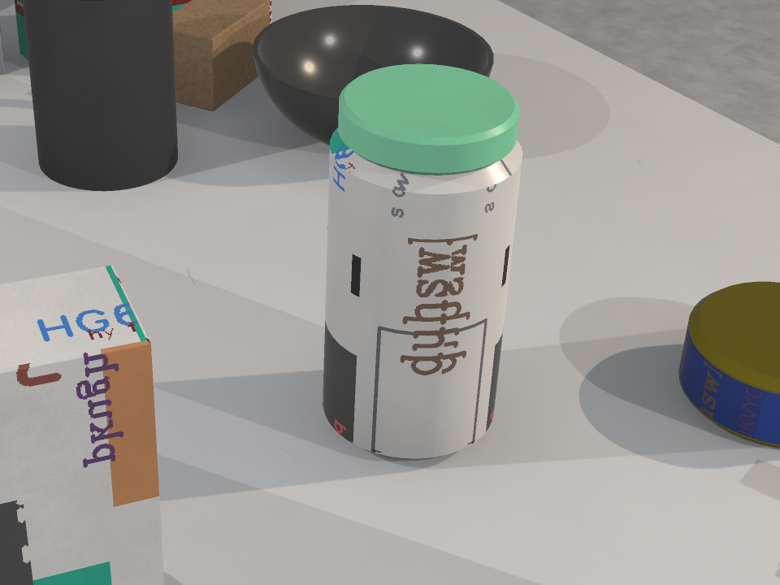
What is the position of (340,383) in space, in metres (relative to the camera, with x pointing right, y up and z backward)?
(-0.020, -0.037, -0.560)

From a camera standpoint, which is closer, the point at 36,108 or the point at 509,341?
the point at 509,341

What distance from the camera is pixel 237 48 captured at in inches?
33.04

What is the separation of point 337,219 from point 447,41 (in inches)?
13.50

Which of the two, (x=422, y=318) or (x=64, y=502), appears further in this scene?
(x=422, y=318)

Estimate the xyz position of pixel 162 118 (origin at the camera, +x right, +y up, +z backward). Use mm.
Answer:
(-121, 93, -745)

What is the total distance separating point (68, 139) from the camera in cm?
73.2

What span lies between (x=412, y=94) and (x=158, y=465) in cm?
18.0

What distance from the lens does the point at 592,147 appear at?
81.8 cm

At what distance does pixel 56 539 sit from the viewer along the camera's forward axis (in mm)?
366

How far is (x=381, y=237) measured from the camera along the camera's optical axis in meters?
0.511

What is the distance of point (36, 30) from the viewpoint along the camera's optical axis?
70.8 cm

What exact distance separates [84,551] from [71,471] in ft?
0.092

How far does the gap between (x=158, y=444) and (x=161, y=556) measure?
0.627ft

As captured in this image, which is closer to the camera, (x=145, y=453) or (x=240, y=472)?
(x=145, y=453)

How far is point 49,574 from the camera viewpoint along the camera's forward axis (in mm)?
372

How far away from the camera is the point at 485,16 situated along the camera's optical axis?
0.980 meters
